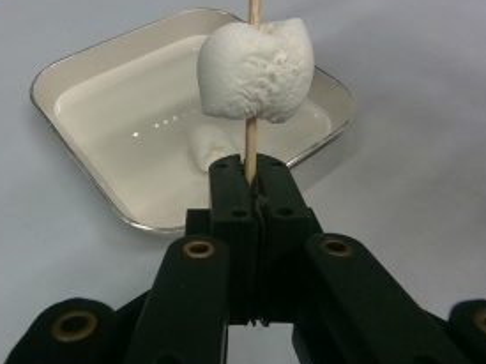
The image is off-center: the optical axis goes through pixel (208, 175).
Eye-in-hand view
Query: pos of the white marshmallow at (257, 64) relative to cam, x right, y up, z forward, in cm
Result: (1.3, 2.9, 10.0)
